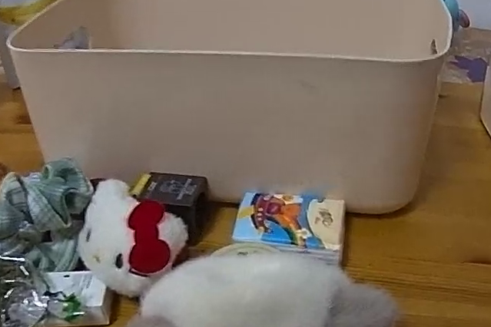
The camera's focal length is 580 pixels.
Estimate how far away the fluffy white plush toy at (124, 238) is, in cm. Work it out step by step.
Real size: about 5.0 cm
Edge pixels: (98, 276), (151, 201)
Size in pixels = sqrt((151 - 98)^2 + (276 - 201)^2) = 92 px
Distance = focal length * real size / size in pixels = 580 * 5.0 / 92 = 31.5 cm
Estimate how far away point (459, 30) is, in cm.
67.8
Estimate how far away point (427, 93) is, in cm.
31.5
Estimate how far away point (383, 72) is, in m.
0.298
